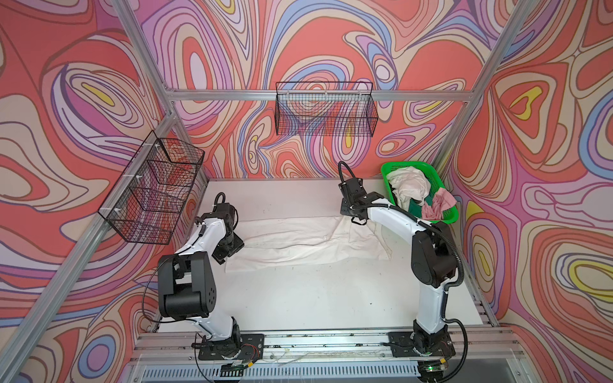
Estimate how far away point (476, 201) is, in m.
0.93
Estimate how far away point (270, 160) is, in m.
1.20
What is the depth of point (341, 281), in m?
0.89
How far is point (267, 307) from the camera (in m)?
1.05
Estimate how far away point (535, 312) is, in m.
0.69
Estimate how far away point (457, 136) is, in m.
1.06
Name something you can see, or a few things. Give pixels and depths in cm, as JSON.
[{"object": "white cloth in basket", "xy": [406, 183], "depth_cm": 106.4}, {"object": "pink cloth in basket", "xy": [442, 200], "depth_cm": 103.8}]
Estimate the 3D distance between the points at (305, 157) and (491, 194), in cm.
78.9
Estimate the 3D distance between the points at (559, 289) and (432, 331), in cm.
35.4
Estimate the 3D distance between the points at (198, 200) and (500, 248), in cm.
129.9
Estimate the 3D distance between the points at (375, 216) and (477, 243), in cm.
55.9
